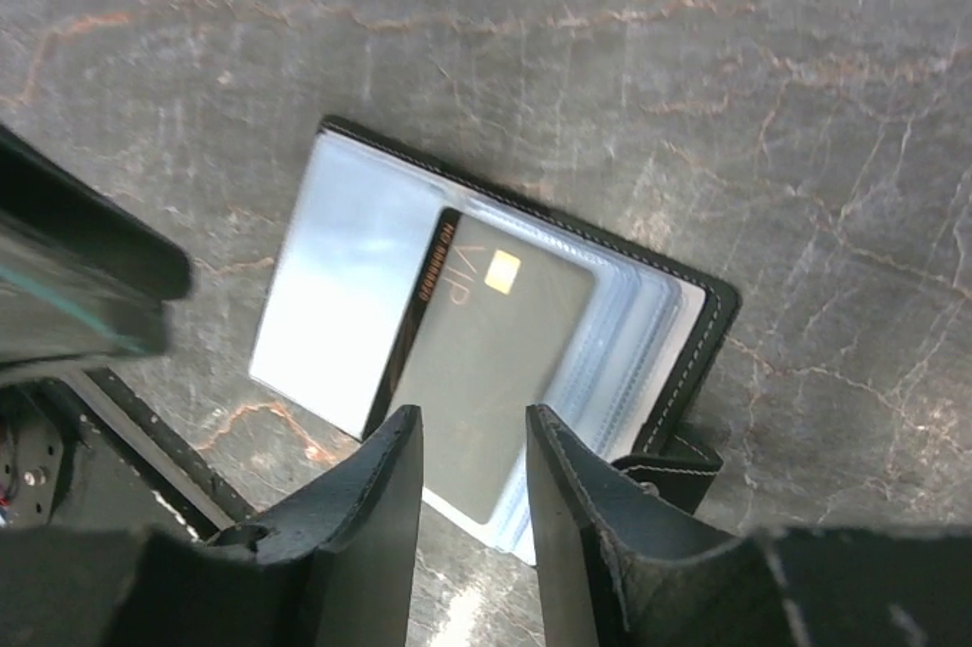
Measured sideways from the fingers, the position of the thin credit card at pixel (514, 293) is 1.1 cm to the right.
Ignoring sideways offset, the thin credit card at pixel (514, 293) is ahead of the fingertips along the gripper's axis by 4.6 cm.
